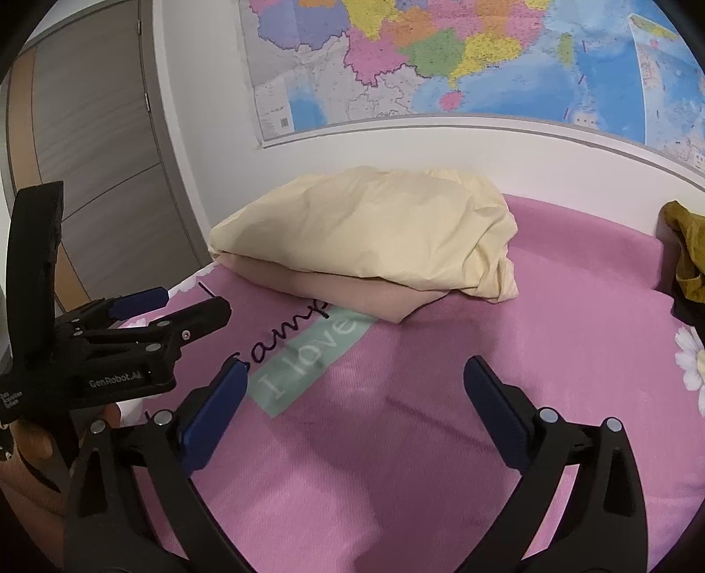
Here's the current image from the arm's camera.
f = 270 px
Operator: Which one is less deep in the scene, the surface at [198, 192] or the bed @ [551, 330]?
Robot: The bed @ [551, 330], it seems.
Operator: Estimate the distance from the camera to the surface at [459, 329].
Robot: The camera is 20.6 centimeters from the surface at [459, 329].
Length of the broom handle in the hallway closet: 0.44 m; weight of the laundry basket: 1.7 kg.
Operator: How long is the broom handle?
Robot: 0.44 m
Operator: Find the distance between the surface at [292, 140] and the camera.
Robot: 53.5 centimeters or so.
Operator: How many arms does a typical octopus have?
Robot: Eight
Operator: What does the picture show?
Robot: Black grippers with dark blue pads are in front of folded cream and pinkish-beige cloth on a pink fabric surface, with a map on the wall behind.
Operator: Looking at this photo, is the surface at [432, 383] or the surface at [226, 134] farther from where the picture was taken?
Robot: The surface at [226, 134] is more distant.
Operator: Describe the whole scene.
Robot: A pink surface covered in fabric with white flowers and lettering has a folded cream cloth on top of a pinkish-beige one. A colorful map hangs on the white wall behind it, and a grey wood-look door is at the left. Black gripper parts with dark blue pads reach in from the bottom, and another black gripper device is held at the left.
